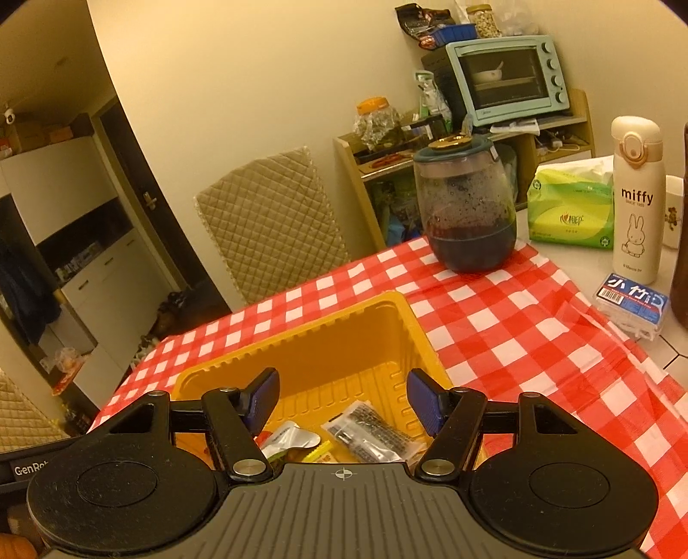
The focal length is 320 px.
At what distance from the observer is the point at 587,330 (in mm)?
244

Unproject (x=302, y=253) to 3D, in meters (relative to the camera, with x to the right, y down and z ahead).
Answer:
(-0.143, -0.154, 1.110)

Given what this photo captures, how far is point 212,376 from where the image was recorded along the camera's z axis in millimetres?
339

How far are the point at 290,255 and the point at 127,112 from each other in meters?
0.99

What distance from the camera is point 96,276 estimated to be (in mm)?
1968

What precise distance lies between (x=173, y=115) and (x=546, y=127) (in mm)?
1402

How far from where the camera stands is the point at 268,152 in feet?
3.77

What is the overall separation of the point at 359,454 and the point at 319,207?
0.93 meters

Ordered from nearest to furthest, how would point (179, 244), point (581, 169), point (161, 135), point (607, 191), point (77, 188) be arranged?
point (607, 191) → point (581, 169) → point (161, 135) → point (77, 188) → point (179, 244)

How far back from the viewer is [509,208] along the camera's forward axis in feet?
1.14

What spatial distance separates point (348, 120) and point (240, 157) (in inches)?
17.68

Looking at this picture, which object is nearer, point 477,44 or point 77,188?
point 477,44

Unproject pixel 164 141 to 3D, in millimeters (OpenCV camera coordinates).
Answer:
(-739, -644, 1067)

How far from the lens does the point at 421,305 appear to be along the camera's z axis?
15.18 inches

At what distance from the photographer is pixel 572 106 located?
79.5 centimetres

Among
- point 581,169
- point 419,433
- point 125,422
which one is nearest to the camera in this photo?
point 125,422

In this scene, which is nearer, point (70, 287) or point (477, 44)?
point (477, 44)

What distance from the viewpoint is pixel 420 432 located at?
0.25 meters

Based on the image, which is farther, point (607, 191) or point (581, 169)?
point (581, 169)

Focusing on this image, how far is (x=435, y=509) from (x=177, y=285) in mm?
3407

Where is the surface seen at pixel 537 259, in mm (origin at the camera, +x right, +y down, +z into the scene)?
(255, -49, 365)

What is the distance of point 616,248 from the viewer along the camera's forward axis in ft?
0.90

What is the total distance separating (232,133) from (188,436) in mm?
1166
